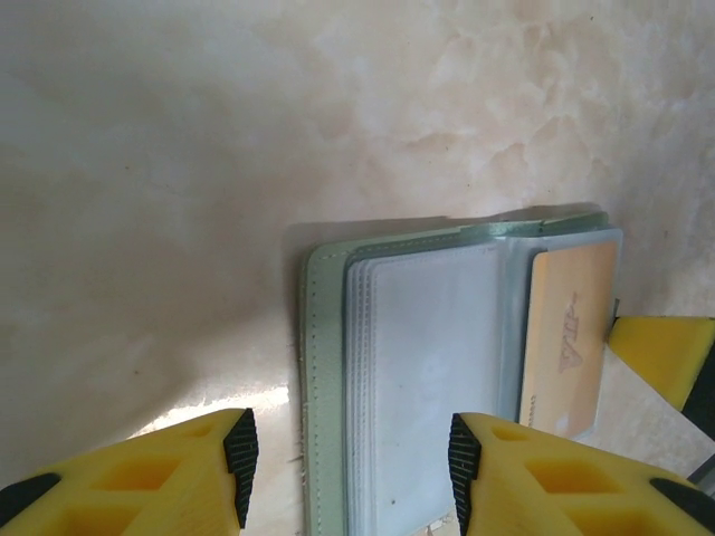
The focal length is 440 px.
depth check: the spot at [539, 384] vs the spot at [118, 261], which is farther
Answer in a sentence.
Of the spot at [539, 384] and the spot at [118, 261], the one with the larger depth is the spot at [539, 384].

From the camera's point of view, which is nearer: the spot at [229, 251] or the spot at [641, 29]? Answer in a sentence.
Between the spot at [229, 251] and the spot at [641, 29], the one closer to the camera is the spot at [229, 251].

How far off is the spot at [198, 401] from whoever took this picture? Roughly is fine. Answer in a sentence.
The spot at [198, 401] has a depth from the camera of 11 centimeters.

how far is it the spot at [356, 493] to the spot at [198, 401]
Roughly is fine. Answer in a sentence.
The real-world distance between the spot at [356, 493] and the spot at [198, 401] is approximately 6 centimeters.

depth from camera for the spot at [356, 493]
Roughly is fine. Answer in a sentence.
The camera sees the spot at [356, 493] at a depth of 13 centimeters.

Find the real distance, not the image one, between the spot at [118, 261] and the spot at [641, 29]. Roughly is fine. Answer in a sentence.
The vector from the spot at [118, 261] to the spot at [641, 29] has a length of 23 centimeters.

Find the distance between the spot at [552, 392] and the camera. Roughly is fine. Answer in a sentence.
Along the camera's viewing axis, the spot at [552, 392] is 18 centimeters out.

